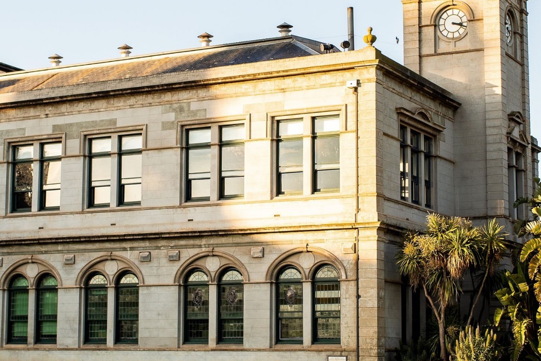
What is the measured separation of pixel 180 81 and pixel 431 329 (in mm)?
10794

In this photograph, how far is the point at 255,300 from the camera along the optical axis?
111 ft

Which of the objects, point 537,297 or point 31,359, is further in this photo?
point 31,359

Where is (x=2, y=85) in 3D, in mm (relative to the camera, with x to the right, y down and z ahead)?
(-10052, -3541, 42170)

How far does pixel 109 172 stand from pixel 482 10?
1347 centimetres

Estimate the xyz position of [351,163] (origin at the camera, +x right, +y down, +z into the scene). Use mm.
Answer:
(2371, -487, 33167)

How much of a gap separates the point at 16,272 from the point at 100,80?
709cm

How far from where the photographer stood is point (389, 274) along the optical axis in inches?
1295

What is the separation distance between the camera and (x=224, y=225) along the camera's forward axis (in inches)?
1360

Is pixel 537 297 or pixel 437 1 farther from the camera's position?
pixel 437 1

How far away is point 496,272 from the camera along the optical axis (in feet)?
115

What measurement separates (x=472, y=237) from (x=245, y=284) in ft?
23.0

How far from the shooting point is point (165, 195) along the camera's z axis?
35634 mm

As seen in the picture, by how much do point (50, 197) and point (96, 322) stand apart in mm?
4585

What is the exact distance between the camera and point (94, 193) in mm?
37099

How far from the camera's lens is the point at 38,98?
37.5m

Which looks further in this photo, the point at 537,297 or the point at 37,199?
the point at 37,199

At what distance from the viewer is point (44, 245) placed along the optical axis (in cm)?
3697

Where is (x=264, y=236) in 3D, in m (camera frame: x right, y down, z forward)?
(-0.17, 1.67, 33.75)

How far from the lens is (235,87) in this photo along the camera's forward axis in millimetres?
34923

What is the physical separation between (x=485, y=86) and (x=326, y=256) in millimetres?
9024
